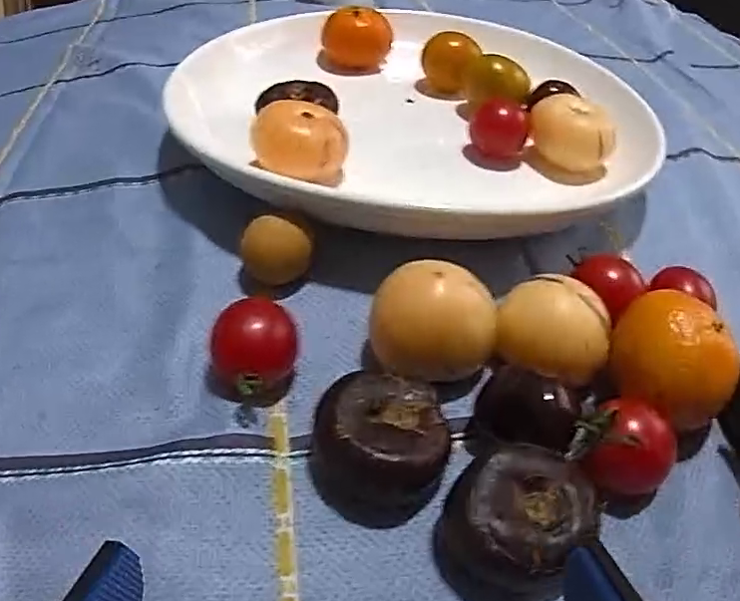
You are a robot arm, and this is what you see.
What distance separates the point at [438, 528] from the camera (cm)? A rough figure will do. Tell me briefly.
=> The camera sees the point at [438, 528] at a depth of 16 cm.
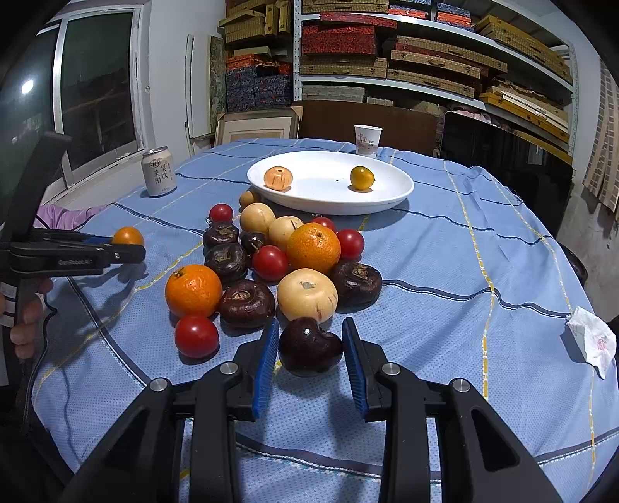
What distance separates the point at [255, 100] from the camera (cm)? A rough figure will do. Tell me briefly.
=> The camera sees the point at [255, 100] at a depth of 138 cm.
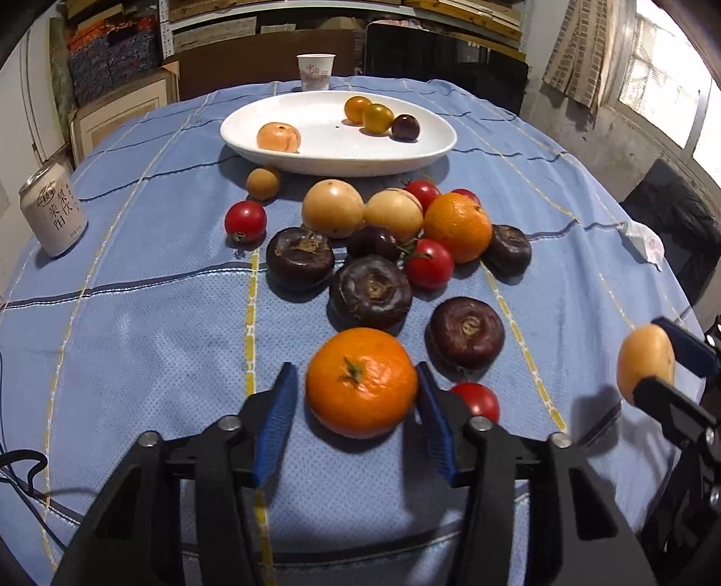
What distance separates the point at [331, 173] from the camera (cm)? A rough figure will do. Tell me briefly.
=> The camera sees the point at [331, 173] at a depth of 21 cm.
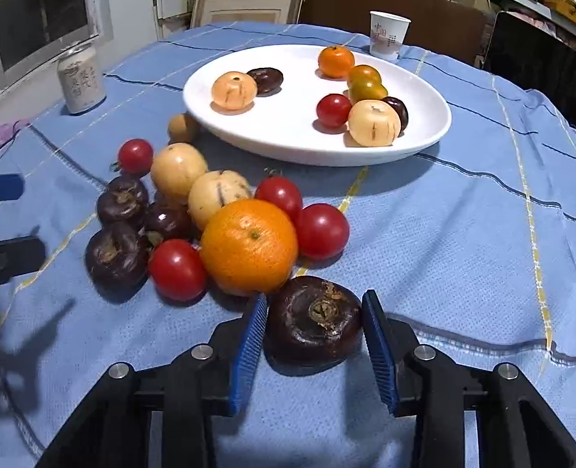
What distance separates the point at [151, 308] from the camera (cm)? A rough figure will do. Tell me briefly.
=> The camera sees the point at [151, 308] at a depth of 14 cm.
